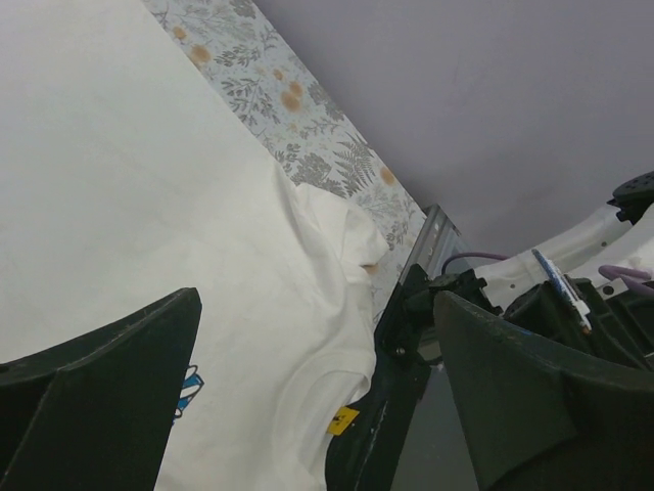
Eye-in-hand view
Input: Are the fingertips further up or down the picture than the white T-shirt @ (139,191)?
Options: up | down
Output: down
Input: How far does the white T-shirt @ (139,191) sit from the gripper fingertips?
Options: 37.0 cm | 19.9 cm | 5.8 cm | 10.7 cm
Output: 37.0 cm
